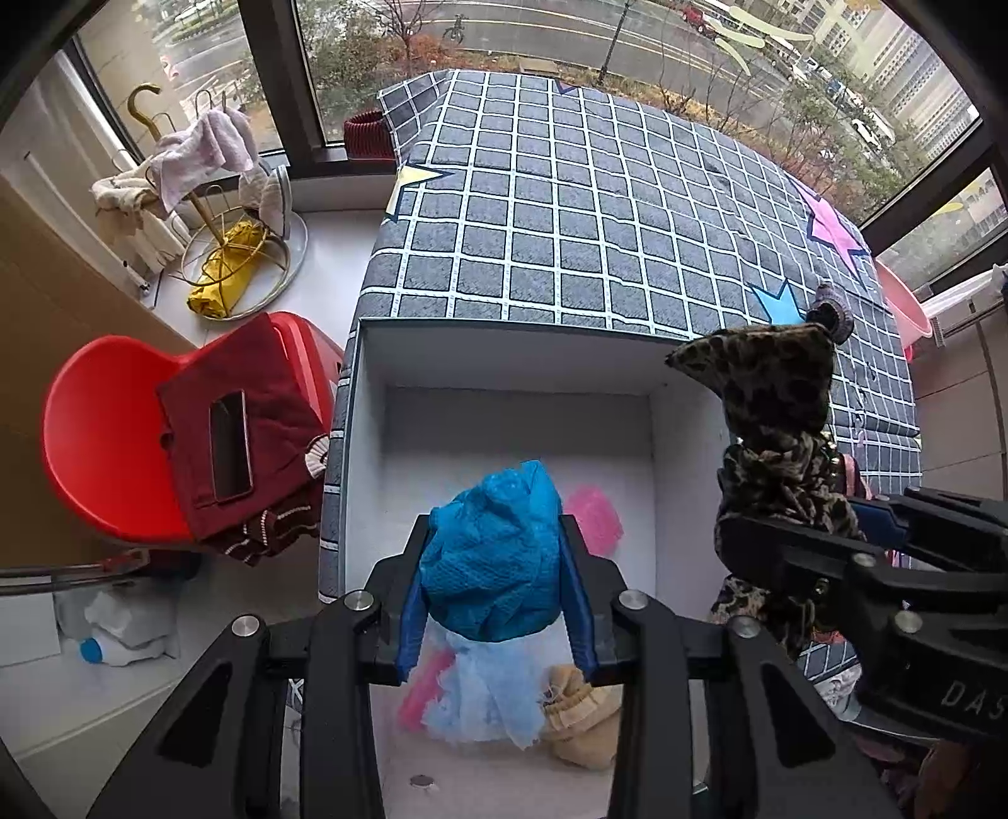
required jaw opening for the blue cloth at (x=491, y=555) - 1.4 in
farther from viewpoint the pink sponge at (x=600, y=524) vs the blue cloth at (x=491, y=555) - the pink sponge
the box distance from lens - 10.5 in
